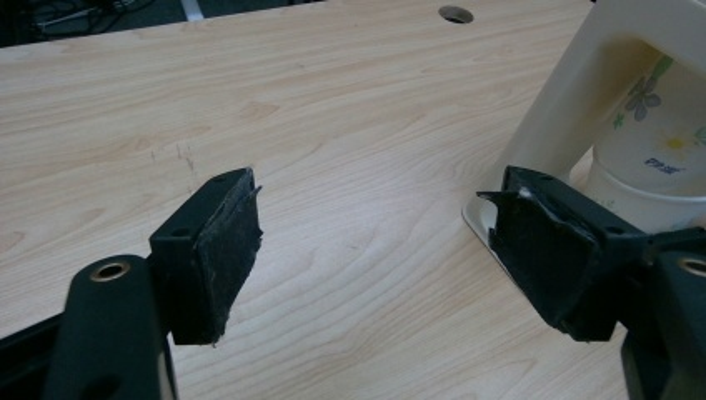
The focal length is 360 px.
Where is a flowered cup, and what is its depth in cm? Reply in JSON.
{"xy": [650, 144], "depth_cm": 18.0}
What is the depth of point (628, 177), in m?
0.19
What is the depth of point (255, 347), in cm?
22.3
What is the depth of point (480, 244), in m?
0.28
